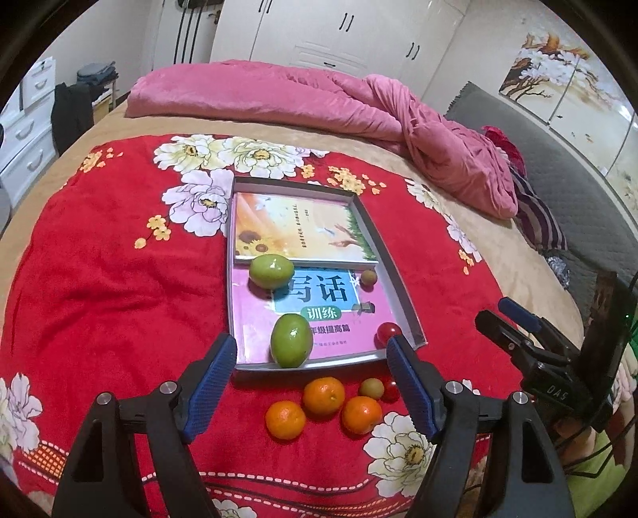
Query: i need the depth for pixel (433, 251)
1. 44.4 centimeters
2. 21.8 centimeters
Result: 1
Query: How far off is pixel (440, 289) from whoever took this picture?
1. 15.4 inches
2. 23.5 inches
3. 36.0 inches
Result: 1
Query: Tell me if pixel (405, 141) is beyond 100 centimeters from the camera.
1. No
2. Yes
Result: 1
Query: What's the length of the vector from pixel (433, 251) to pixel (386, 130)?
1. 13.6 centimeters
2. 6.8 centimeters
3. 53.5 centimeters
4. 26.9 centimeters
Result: 3
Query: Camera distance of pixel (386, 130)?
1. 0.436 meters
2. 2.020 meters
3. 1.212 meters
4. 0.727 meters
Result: 4
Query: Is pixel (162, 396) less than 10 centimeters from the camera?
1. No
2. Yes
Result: 2
